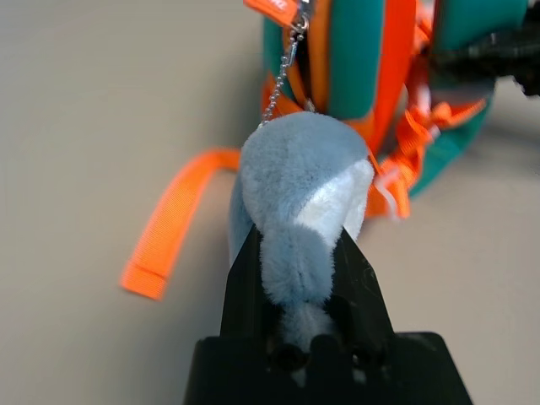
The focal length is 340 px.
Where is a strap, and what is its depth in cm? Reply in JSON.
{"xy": [148, 267], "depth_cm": 22.6}
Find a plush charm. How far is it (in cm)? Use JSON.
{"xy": [305, 179], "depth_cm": 9.7}
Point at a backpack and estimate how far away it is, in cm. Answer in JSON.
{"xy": [363, 46], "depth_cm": 15.8}
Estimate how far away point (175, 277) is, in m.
0.23
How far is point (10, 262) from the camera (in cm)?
21.6
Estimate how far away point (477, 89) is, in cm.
20.1
